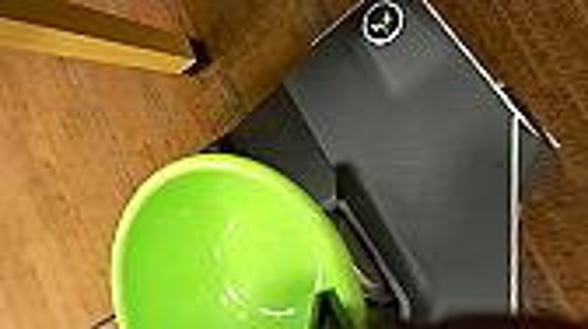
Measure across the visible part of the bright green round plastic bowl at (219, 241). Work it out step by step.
Real span: about 10.1 cm
Endpoints: (117, 241), (337, 241)
Span in the image = 337 - 117 = 220 px
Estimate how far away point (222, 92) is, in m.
0.91
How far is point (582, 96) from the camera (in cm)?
53.5
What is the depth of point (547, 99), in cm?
55.7
